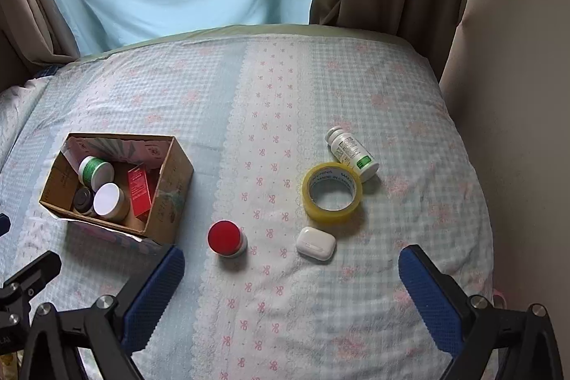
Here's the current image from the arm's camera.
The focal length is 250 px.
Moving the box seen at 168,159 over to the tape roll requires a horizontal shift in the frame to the right.
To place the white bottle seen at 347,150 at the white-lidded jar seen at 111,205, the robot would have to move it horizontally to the left in the image.
